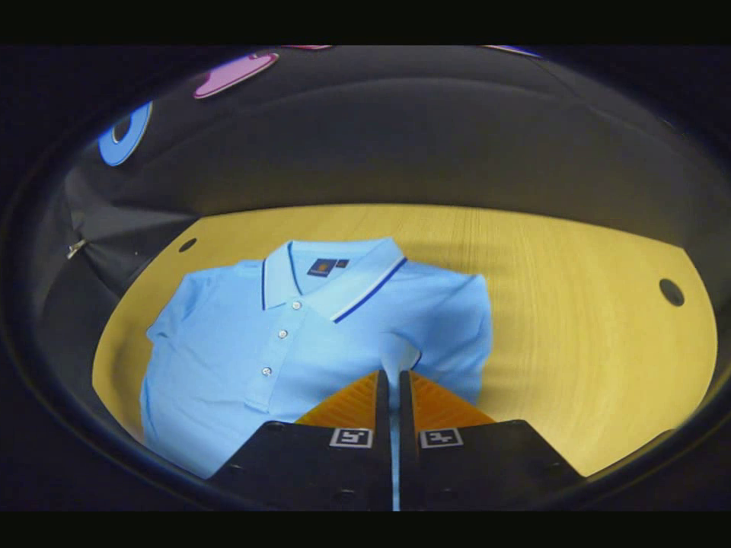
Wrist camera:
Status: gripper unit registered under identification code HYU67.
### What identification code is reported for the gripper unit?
The reported identification code is HYU67.

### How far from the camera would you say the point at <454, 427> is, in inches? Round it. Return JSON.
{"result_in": 3}

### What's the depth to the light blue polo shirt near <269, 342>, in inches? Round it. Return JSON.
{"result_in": 8}

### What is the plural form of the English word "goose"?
The plural form of "goose" is "geese".

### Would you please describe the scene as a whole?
A light blue polo shirt with dark and white trim on its collar is spread out on a light wooden table. A black gripper with orange parts and black-and-white square markers reaches in from the bottom of the view, with part of the fabric at its jaws. Dark material stands behind the table, with a few colourful shapes near the top.

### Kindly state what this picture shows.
The picture shows a robotic or hand-held gripper at a light blue polo shirt laid on a light wooden table.

